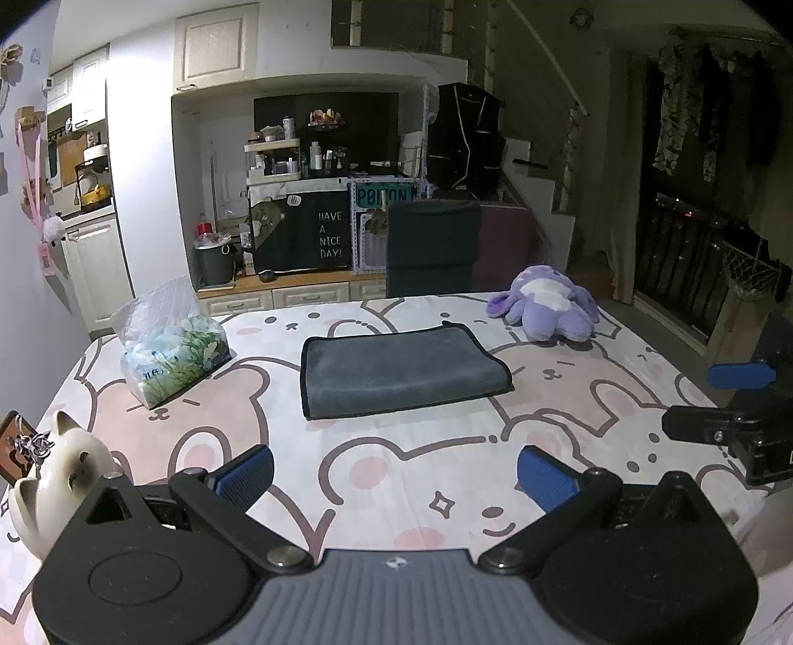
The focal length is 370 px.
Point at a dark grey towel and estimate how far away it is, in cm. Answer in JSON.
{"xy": [401, 369], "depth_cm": 55.9}
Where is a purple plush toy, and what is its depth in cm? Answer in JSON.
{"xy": [549, 307], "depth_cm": 64.1}
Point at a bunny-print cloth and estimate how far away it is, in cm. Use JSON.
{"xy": [397, 476], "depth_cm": 40.7}
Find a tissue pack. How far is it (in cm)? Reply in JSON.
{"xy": [168, 352], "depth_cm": 47.9}
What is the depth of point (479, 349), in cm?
60.7
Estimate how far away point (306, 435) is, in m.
0.45
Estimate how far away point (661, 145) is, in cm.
145.1
